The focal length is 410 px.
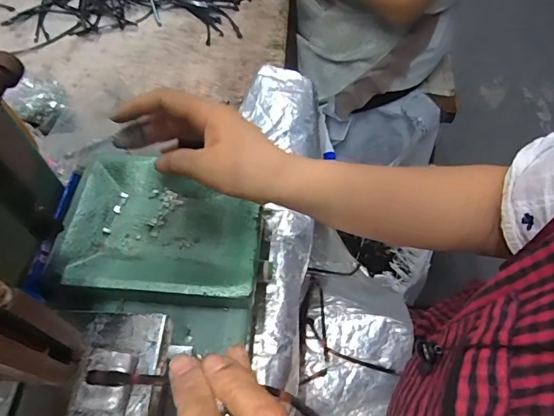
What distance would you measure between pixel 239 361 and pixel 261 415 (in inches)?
1.45

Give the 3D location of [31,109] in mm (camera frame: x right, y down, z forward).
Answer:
(-318, -128, 535)

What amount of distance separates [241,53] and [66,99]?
26.0 centimetres

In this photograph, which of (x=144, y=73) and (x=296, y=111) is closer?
(x=296, y=111)

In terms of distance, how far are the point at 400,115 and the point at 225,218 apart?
0.671 meters

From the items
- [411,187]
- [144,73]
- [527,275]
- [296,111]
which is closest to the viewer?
[527,275]

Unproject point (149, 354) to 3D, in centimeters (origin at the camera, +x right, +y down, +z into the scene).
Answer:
(-6.9, 7.9, 22.2)

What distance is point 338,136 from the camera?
0.985m

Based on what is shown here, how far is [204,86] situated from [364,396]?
17.98 inches

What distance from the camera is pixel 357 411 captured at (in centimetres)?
43.5

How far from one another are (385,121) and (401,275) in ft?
1.490

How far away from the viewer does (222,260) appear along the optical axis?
0.383 m

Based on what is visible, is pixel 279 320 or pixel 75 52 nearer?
pixel 279 320

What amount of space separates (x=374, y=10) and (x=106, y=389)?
0.735 meters

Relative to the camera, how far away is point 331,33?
82.7 centimetres

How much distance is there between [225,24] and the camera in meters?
0.678

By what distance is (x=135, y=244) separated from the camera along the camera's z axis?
39.6 cm

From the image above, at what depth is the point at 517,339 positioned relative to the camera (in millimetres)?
250

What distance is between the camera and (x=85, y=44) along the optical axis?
0.651 m

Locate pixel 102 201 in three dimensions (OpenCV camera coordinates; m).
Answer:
(-0.176, -0.007, 0.415)

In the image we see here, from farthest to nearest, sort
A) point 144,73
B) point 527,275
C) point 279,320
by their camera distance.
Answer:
point 144,73
point 279,320
point 527,275

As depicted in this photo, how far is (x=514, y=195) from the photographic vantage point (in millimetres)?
325

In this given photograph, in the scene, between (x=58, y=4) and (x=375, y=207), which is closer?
(x=375, y=207)
